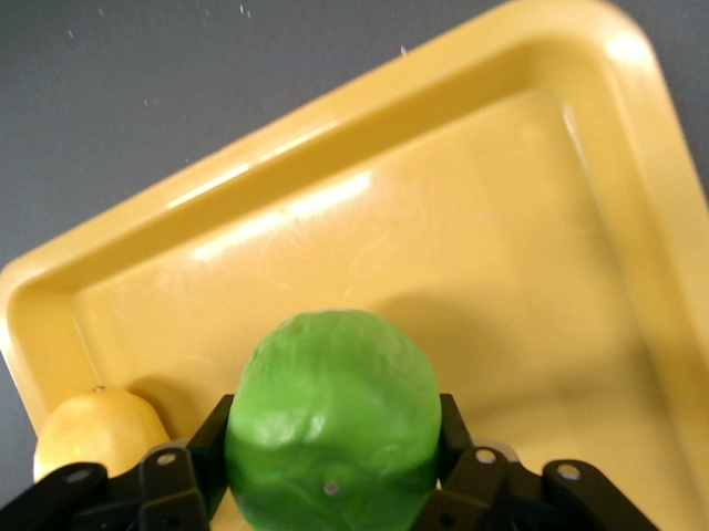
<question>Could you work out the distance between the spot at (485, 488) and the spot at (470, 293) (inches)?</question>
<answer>3.9 in</answer>
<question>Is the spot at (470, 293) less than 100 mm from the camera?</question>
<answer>no</answer>
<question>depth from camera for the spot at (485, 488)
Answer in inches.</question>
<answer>3.9 in</answer>
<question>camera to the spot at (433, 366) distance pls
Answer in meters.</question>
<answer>0.195 m</answer>
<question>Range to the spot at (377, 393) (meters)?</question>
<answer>0.113 m</answer>
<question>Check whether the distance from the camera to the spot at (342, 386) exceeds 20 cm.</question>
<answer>no</answer>
